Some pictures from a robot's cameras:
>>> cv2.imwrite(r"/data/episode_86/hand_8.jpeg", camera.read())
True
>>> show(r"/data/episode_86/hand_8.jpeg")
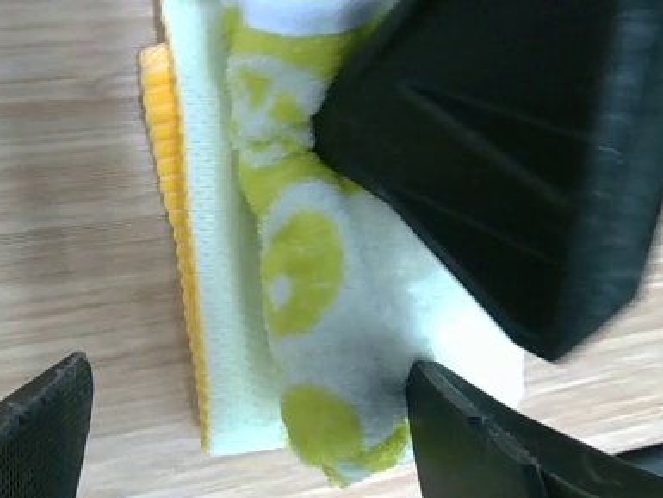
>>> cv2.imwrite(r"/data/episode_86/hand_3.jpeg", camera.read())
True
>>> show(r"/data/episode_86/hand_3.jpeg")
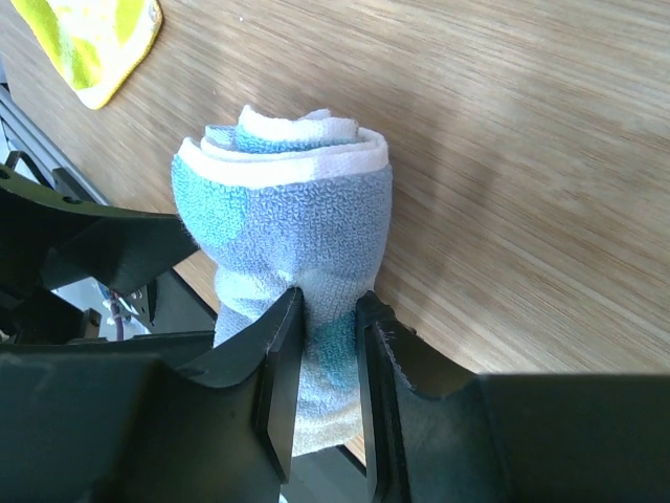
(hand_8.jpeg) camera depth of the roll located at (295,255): 0.144 metres.
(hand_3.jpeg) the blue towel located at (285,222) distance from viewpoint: 0.116 metres.
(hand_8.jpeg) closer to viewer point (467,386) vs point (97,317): Point (467,386).
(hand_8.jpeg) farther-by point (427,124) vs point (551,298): 0.021 metres.
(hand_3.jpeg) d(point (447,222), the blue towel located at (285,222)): 0.060 metres.
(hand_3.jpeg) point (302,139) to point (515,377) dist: 0.094 metres.
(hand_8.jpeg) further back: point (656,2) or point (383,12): Point (383,12).
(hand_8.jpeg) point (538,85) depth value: 0.098 metres.
